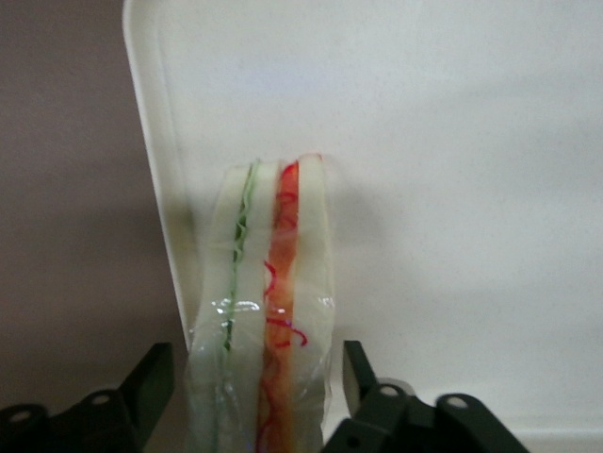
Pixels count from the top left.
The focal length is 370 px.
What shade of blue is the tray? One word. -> White
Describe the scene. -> A sandwich in clear plastic wrap, with green and orange-red fillings, lies in a white tray. Two black gripper fingers reach in from the bottom edge on either side of it. A plain brownish-grey surface is visible to the left.
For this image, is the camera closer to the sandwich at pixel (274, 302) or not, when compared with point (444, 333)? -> Yes
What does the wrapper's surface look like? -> Clear, shiny and wrinkled
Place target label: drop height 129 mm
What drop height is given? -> The drop height given is 129 mm.
